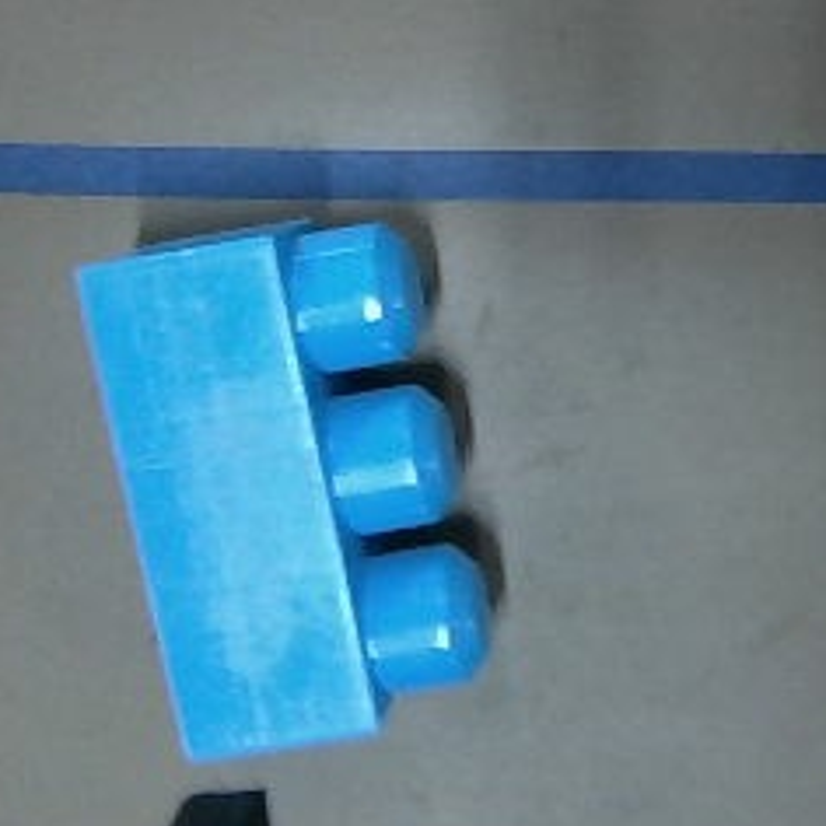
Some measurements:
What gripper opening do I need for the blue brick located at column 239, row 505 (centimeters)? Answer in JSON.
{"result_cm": 6.1}
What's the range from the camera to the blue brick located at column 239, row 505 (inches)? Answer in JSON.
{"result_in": 11.6}
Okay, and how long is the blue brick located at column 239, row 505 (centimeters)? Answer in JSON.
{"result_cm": 9.5}
